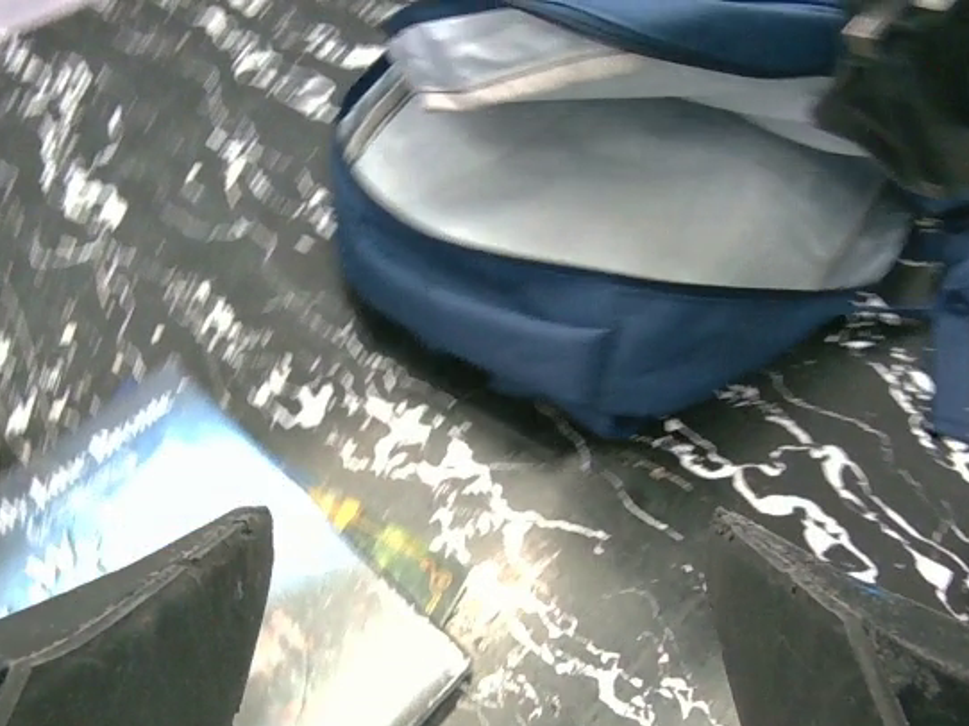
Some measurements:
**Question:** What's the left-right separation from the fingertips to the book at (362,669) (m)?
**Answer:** 0.057 m to the left.

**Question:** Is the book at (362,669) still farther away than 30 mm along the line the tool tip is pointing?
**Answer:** Yep.

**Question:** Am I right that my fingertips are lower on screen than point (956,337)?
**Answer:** Yep.

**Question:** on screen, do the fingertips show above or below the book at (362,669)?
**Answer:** Above.

